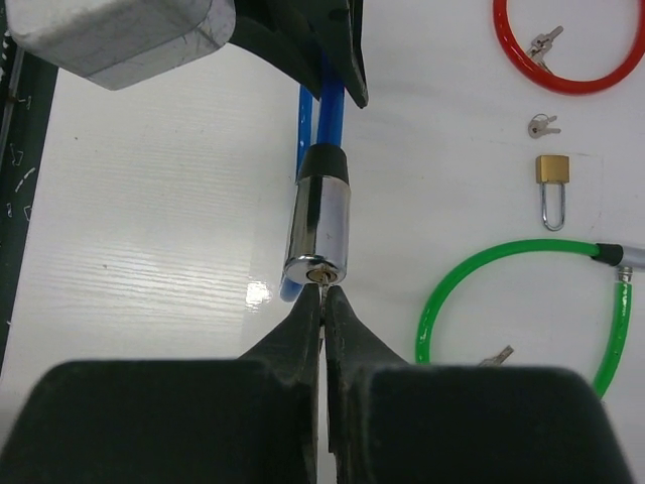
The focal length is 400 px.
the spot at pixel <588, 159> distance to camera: 397 mm
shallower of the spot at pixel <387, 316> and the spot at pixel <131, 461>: the spot at pixel <131, 461>
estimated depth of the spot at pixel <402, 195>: 373 mm
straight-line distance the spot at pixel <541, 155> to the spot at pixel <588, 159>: 60 mm
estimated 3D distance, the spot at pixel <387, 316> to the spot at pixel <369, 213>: 96 mm
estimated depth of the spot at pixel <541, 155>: 380 mm
